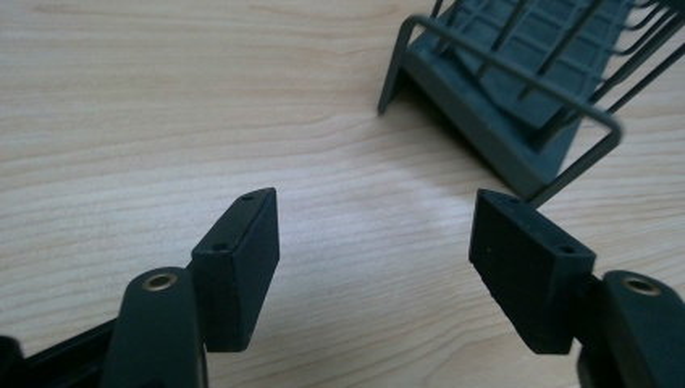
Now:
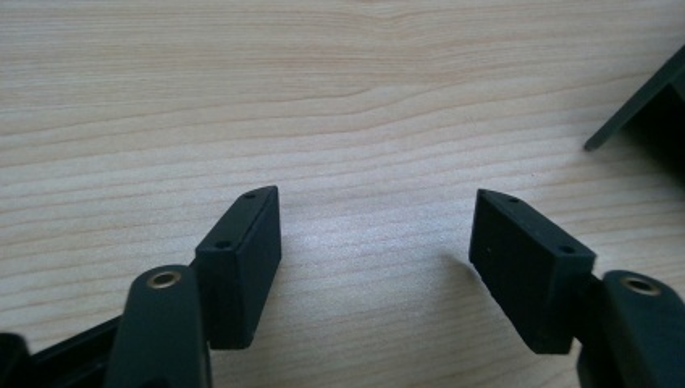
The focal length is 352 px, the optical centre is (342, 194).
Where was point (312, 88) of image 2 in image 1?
[284, 116]
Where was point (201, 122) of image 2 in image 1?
[194, 145]
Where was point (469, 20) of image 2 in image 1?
hidden
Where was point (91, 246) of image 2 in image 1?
[115, 248]
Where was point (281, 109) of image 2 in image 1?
[259, 134]
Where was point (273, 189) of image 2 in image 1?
on the gripper
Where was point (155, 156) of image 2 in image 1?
[159, 174]
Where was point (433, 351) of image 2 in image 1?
[374, 314]
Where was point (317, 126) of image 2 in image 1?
[288, 149]
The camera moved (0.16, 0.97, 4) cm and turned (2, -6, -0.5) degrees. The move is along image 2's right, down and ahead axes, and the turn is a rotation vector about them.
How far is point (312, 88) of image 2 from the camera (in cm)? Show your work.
Match in image 1: (284, 116)
Lens distortion: small
Without the rotation = (284, 116) rotated by (-2, 6, 0.5) degrees = (322, 129)
Shift in y = 129 - 88 = 41 px
Pixels from centre = 129 - 194 = -65 px
Depth = (focal length * move down - pixels from centre * move ahead) / shift = (352 * 0.97 - (-65) * 4) / 41 = (341.44 - (-260)) / 41 = 601.44 / 41 = 14.7 cm
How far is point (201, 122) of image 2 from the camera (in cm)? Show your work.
Match in image 1: (194, 145)
Lens distortion: small
Without the rotation = (194, 145) rotated by (-2, 6, 0.5) degrees = (237, 158)
Shift in x = 237 - 201 = 36 px
Pixels from centre = 237 - 342 = -105 px
Depth = (focal length * move right - pixels from centre * move ahead) / shift = (352 * 0.16 - (-105) * 4) / 36 = (56.32 - (-420)) / 36 = 476.32 / 36 = 13.2 cm
